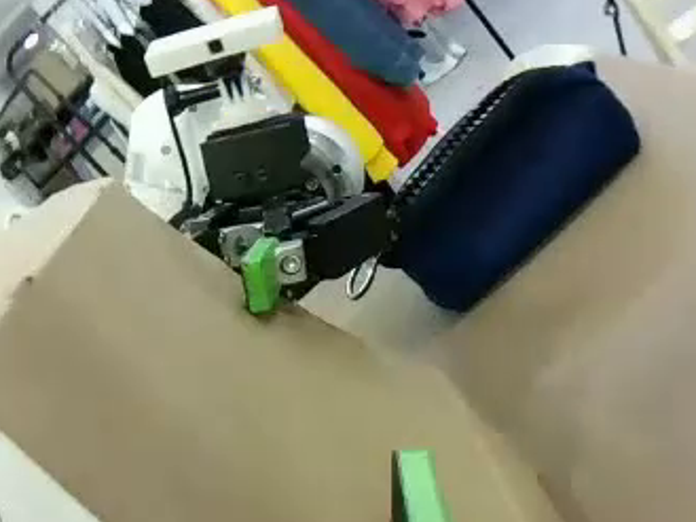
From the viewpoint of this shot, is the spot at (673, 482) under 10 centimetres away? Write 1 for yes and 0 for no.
0

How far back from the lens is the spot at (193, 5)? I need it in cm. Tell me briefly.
The spot at (193, 5) is at a depth of 165.9 centimetres.

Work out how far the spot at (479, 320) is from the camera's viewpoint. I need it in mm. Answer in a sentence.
The camera sees the spot at (479, 320) at a depth of 550 millimetres.

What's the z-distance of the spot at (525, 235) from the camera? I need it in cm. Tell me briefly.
The spot at (525, 235) is at a depth of 55.3 centimetres.

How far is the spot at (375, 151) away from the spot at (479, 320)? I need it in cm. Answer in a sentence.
In the real scene, the spot at (375, 151) and the spot at (479, 320) are separated by 122.1 centimetres, point to point.

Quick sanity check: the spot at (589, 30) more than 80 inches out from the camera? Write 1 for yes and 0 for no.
1

